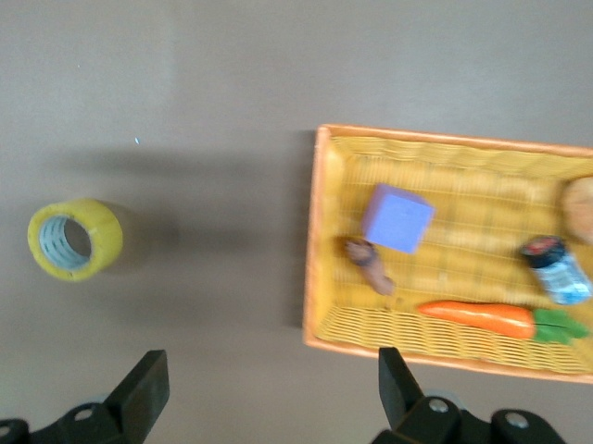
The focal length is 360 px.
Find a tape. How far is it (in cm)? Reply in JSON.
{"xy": [54, 252], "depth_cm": 49.7}
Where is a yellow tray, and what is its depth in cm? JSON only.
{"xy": [493, 190], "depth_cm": 45.4}
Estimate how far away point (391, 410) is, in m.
0.130
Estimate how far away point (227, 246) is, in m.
0.510
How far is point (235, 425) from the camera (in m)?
0.574
